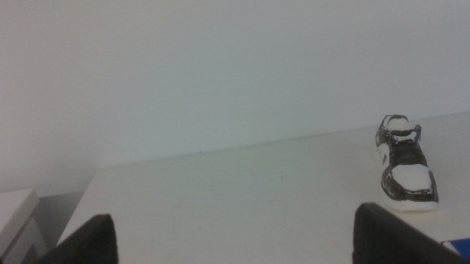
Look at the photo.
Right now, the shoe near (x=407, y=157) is 0.385 m from the gripper tips.
